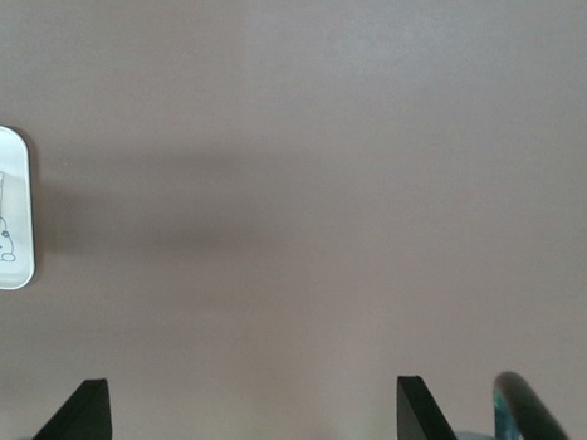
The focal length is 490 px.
[request] Check whether the distance from the camera to point x=290, y=337 is below 200 cm.
[reply] yes
[request] what depth is point x=136, y=304 at
[centimetres]
[reply] 66.0 cm
[request] Guess how far point x=356, y=110 is from the lens. [centimetres]
[reply] 59.1 cm
[request] Tell me the distance between the camera and point x=311, y=397. [centimetres]
[reply] 70.0 cm
[request] Which is further off, point x=573, y=179 or point x=440, y=421?
[reply] point x=573, y=179
